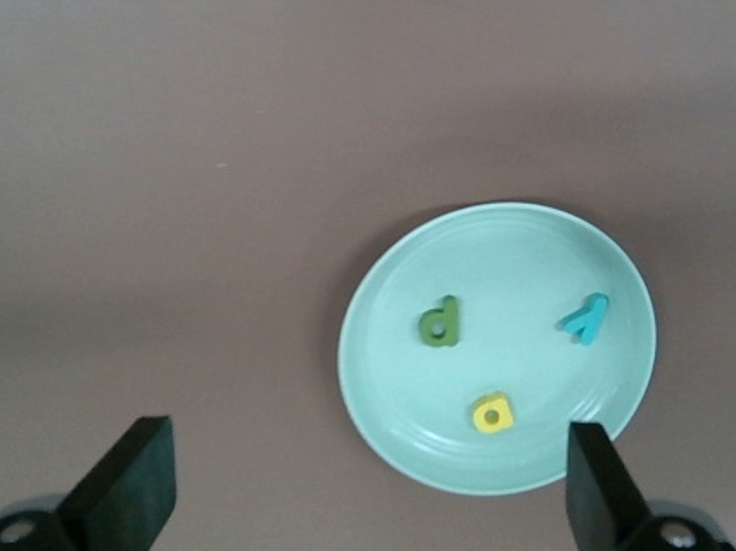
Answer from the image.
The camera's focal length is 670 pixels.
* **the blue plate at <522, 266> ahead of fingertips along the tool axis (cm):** 26.0
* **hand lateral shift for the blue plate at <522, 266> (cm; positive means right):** 7.8
